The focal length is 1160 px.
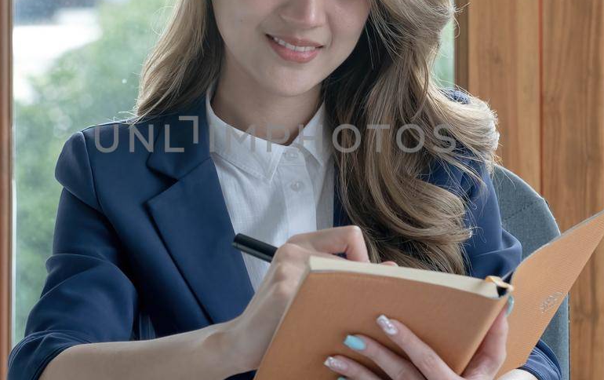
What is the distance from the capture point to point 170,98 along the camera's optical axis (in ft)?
5.44

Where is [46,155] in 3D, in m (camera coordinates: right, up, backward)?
(-0.51, 0.07, -2.27)

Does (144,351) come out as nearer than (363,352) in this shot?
No

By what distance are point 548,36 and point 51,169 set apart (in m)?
1.01

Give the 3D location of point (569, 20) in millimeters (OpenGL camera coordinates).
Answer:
(519, 330, -2245)

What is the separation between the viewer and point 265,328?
1.08 metres

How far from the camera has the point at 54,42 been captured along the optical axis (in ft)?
7.47

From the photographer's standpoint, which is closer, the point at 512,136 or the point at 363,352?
the point at 363,352

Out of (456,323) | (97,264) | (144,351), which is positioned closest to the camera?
(456,323)

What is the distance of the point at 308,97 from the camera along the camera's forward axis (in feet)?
5.51

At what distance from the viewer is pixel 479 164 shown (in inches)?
64.1

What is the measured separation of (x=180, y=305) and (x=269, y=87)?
0.34m

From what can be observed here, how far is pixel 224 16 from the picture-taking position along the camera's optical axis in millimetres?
1616

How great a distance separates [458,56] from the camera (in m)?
2.26

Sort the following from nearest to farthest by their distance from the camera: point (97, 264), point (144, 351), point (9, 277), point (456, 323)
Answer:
point (456, 323)
point (144, 351)
point (97, 264)
point (9, 277)

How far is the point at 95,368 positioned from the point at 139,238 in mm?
252

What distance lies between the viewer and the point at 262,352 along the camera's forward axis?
1125 millimetres

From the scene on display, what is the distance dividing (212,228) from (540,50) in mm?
1001

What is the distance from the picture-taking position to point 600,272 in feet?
7.40

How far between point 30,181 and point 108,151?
0.78 metres

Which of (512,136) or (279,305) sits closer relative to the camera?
(279,305)

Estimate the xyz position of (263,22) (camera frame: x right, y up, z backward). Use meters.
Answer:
(-0.05, 0.23, -1.57)

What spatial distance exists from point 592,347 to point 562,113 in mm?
456
